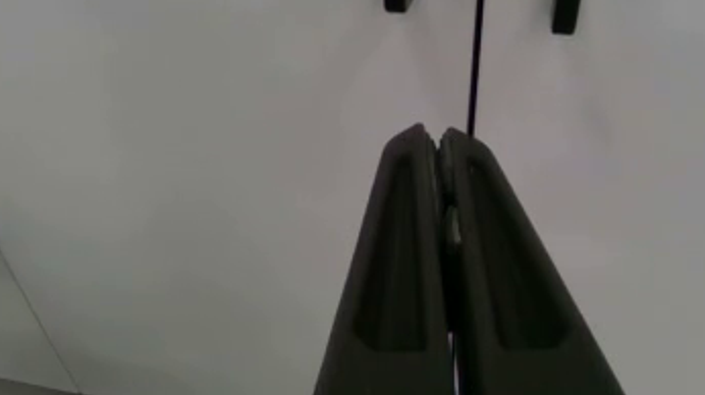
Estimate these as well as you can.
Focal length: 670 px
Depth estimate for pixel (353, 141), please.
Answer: 0.403 m
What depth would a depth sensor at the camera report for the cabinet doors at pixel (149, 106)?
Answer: 0.427 m
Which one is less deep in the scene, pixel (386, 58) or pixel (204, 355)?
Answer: pixel (386, 58)
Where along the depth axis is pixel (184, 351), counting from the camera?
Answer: 0.610 m
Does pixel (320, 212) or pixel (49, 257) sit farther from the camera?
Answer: pixel (49, 257)
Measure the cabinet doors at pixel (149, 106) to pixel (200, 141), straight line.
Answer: 0.038 m
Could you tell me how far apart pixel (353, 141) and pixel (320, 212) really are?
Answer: 0.068 m
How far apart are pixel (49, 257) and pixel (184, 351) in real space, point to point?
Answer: 0.141 m
